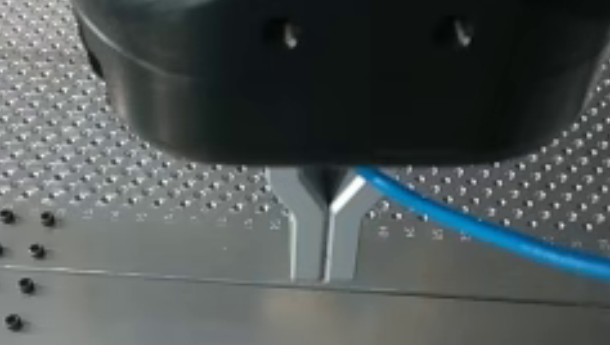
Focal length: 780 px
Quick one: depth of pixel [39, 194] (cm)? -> 58.3 centimeters.
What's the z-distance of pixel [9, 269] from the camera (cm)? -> 53.3 centimeters.
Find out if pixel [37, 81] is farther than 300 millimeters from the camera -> Yep.
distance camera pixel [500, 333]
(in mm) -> 522 millimeters.
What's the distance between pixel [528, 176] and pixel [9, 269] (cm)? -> 39.7 centimeters.
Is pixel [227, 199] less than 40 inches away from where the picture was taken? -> Yep.
